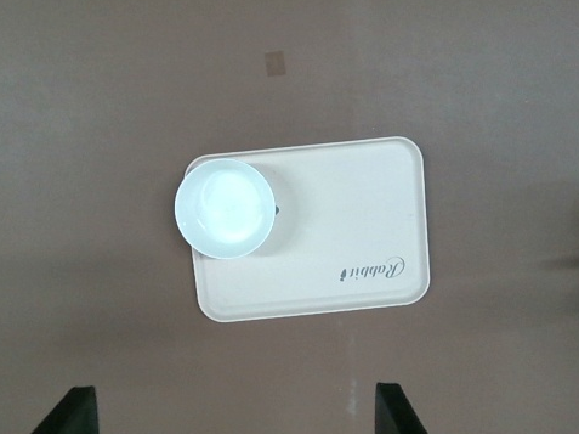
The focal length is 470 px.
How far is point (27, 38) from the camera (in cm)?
58.8
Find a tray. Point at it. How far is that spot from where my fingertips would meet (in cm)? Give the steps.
Where the fingertips would meet: at (238, 393), depth ~ 16.4 cm
Tray: at (362, 223), depth ~ 61.4 cm
Forward = object depth - fingertip depth = 61.4 - 16.4 = 45.0 cm
Right of the fingertips ~ 13.3 cm
Down from the fingertips ~ -5.3 cm
Total distance = sqrt(forward**2 + right**2 + down**2) = sqrt(45.0**2 + 13.3**2 + (-5.3)**2) = 47.2 cm
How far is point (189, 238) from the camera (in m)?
0.568
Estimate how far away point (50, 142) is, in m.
0.603
